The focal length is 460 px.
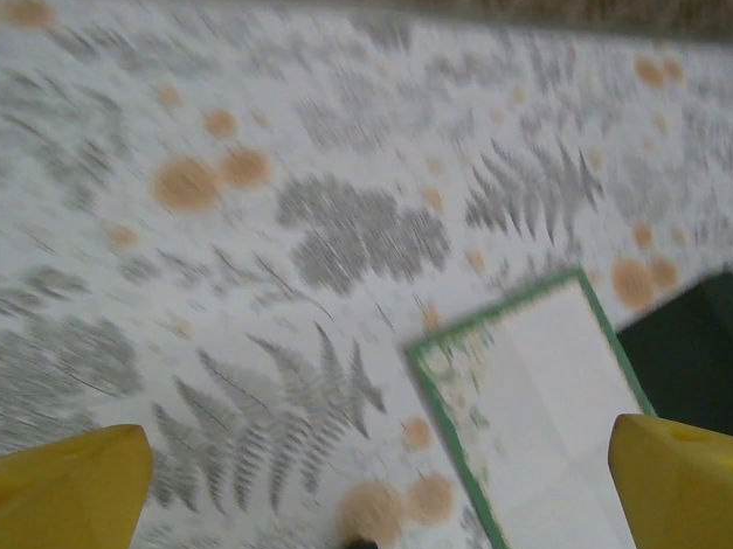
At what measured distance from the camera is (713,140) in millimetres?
494

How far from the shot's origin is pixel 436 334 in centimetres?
32.0

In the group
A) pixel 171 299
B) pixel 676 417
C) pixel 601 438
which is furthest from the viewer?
pixel 676 417

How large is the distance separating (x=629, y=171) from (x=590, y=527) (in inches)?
12.53

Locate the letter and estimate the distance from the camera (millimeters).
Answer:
[551, 404], 330 millimeters

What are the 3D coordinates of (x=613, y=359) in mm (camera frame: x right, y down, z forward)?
(196, 67, 359)

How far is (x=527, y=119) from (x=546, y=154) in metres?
0.038

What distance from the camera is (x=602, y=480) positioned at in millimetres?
319

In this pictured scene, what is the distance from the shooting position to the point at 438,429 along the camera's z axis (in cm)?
29.9

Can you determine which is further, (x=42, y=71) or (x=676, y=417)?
(x=676, y=417)

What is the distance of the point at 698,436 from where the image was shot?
0.079 meters

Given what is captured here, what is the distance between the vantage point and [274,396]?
0.275 meters

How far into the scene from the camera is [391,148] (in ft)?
1.178

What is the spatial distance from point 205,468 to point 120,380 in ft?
0.224

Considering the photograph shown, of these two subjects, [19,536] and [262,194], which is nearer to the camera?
[19,536]

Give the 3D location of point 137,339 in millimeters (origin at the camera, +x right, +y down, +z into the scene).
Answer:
(-132, 38, 262)

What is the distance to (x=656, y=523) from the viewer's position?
0.258ft

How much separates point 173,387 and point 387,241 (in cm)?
17.0
